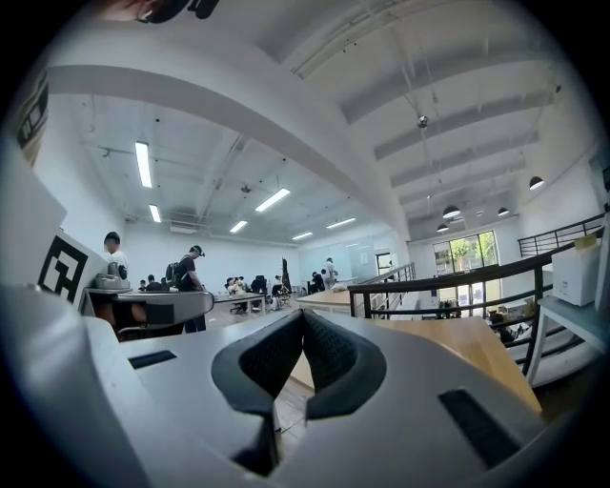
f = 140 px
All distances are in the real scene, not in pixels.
how far point (232, 320) from point (256, 137)

396 centimeters

How far is it from point (429, 186) over to point (315, 132)?

509 centimeters

What's the camera's distance to point (412, 178)?

357 centimeters

Find the depth of point (232, 320).

321 centimeters

Can you tell how far point (255, 163) is from the camera?

301 centimeters

